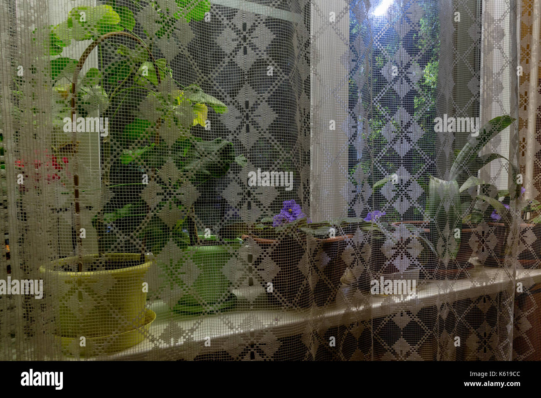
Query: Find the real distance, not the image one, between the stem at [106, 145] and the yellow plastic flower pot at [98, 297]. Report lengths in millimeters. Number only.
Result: 259
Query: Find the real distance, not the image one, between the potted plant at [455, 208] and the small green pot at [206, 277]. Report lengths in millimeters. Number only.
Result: 573
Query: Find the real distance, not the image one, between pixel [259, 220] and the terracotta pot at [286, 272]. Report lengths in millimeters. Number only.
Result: 112
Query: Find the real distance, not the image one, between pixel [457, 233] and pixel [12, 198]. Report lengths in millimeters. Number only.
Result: 891
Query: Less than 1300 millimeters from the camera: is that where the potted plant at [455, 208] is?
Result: Yep.
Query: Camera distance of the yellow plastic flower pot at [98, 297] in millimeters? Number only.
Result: 714
